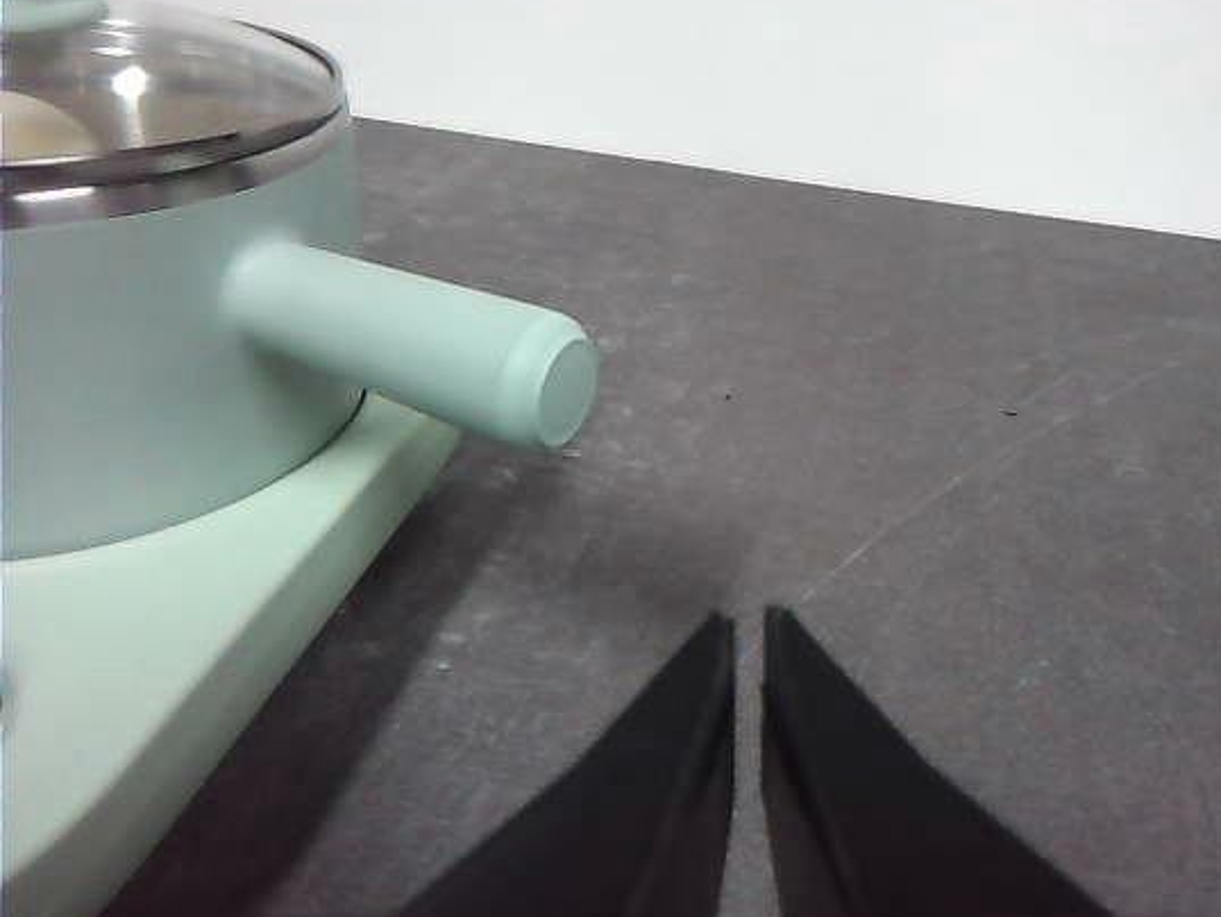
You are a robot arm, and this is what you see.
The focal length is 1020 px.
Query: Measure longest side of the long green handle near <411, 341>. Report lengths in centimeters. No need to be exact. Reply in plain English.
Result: The true length of the long green handle near <411, 341>, not its pixel size, is 9 cm.
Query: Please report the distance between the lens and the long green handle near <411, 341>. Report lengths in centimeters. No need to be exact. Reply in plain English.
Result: The long green handle near <411, 341> sits 22 cm from the camera.
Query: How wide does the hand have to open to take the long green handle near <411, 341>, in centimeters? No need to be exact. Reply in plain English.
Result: The width across the long green handle near <411, 341> works out to 3 cm.
